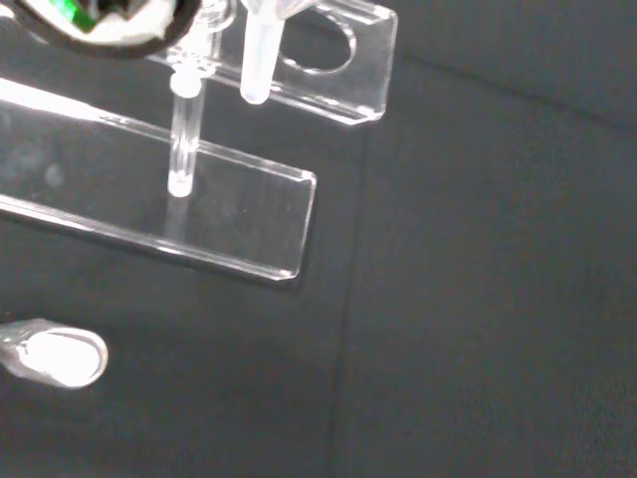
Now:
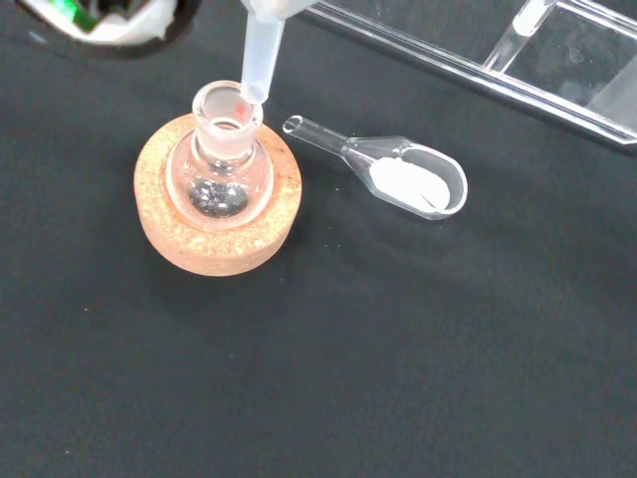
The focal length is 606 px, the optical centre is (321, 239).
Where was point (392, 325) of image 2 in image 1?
out of view
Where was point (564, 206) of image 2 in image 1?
[215, 348]
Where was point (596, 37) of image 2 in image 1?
[254, 186]
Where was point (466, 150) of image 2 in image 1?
[122, 312]
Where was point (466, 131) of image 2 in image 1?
[124, 294]
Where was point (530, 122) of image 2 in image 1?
[188, 275]
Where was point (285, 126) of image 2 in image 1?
out of view
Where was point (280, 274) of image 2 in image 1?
out of view
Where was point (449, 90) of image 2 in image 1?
[109, 256]
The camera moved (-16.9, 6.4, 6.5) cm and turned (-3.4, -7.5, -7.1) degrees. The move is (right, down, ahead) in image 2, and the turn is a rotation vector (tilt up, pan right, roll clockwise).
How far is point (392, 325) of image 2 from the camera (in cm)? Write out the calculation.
Same point in image 1: out of view, so can't triangulate
Depth ≈ 31.3 cm
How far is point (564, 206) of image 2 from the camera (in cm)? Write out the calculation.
Same point in image 1: (215, 348)
Lens distortion: small
Without the rotation = (215, 348) rotated by (3.4, 7.5, 7.1) degrees = (286, 301)
Parallax in x = 286 − 564 = -278 px
Pixels from centre = 286 − 321 = -35 px
Depth = (focal length × move right − pixels from centre × move ahead) ÷ parallax = (606 × (-16.9) − (-35) × 6.5) ÷ (-278) = (-10241.4 − (-227.5)) ÷ (-278) = -10013.9 ÷ (-278) = 36.0 cm
